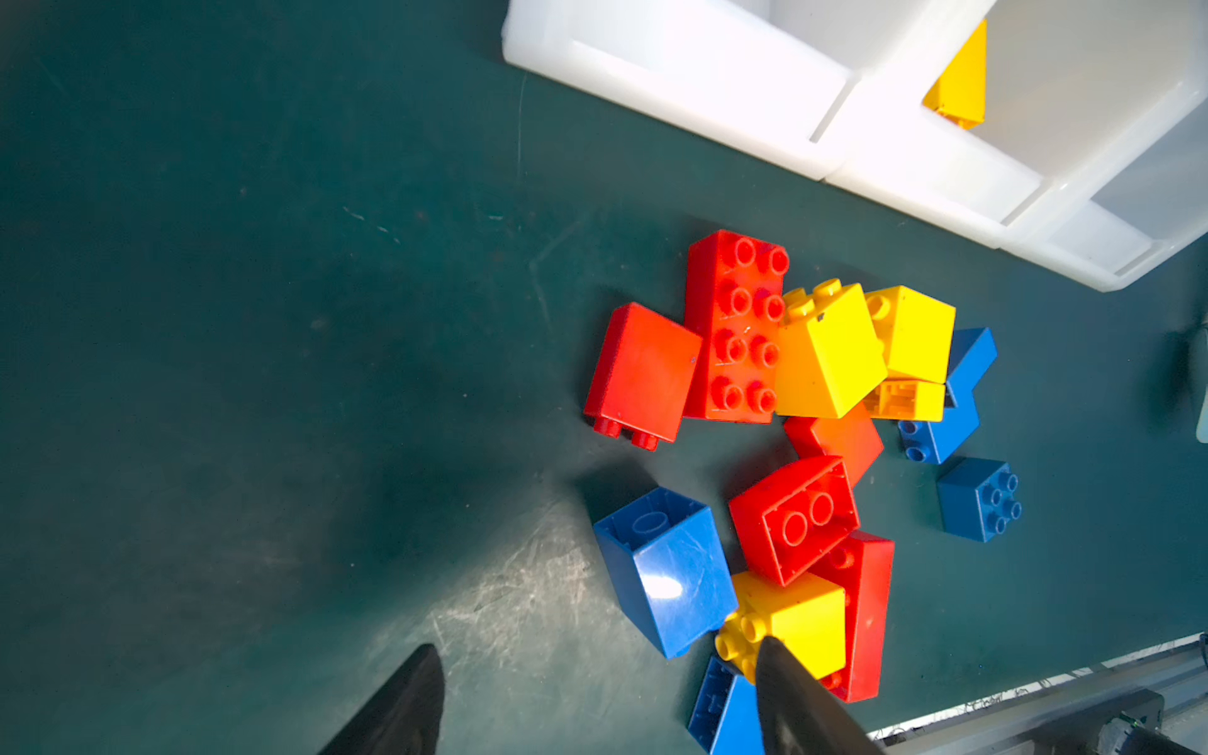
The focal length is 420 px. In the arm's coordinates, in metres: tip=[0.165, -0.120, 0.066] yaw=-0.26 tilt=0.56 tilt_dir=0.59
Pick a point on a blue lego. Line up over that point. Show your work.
Blue lego: pixel (660, 546)
Where the gripper would land: (526, 551)
Error right in the image ≈ 0.035 m
Error up in the image ≈ 0.007 m
Image right, in the arm's axes = (cos(yaw), sin(yaw)) = (cos(-0.26), sin(-0.26)) = (0.966, -0.257)
Image up, in the arm's axes = (-sin(yaw), cos(yaw)) = (0.257, 0.966)
Move = error right × image right + error up × image up = 0.035 × (0.966, -0.257) + 0.007 × (0.257, 0.966) = (0.036, -0.002) m
Goal = tip + move = (0.165, -0.120) + (0.036, -0.002) = (0.201, -0.122) m
Distance to move = √(0.036² + (-0.002)²) = 0.036 m
Lined up already (within 0.02 m)? 0.036 ≥ 0.02, so no
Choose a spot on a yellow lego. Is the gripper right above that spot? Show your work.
Yellow lego: pixel (832, 365)
Where the gripper would land: (526, 551)
Error right in the image ≈ 0.109 m
Error up in the image ≈ 0.061 m
Image right, in the arm's axes = (cos(yaw), sin(yaw)) = (cos(-0.26), sin(-0.26)) = (0.966, -0.257)
Image up, in the arm's axes = (-sin(yaw), cos(yaw)) = (0.257, 0.966)
Move = error right × image right + error up × image up = 0.109 × (0.966, -0.257) + 0.061 × (0.257, 0.966) = (0.121, 0.031) m
Goal = tip + move = (0.165, -0.120) + (0.121, 0.031) = (0.286, -0.089) m
Distance to move = √(0.121² + 0.031²) = 0.125 m
Lined up (within 0.02 m)? 0.125 ≥ 0.02, so no
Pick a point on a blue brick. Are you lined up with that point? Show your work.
Blue brick: pixel (723, 725)
Where the gripper would land: (526, 551)
Error right in the image ≈ 0.075 m
Error up in the image ≈ -0.072 m
Image right, in the arm's axes = (cos(yaw), sin(yaw)) = (cos(-0.26), sin(-0.26)) = (0.966, -0.257)
Image up, in the arm's axes = (-sin(yaw), cos(yaw)) = (0.257, 0.966)
Move = error right × image right + error up × image up = 0.075 × (0.966, -0.257) + (-0.072) × (0.257, 0.966) = (0.054, -0.089) m
Goal = tip + move = (0.165, -0.120) + (0.054, -0.089) = (0.219, -0.209) m
Distance to move = √(0.054² + (-0.089)²) = 0.104 m
Lined up (within 0.02 m)? 0.104 ≥ 0.02, so no
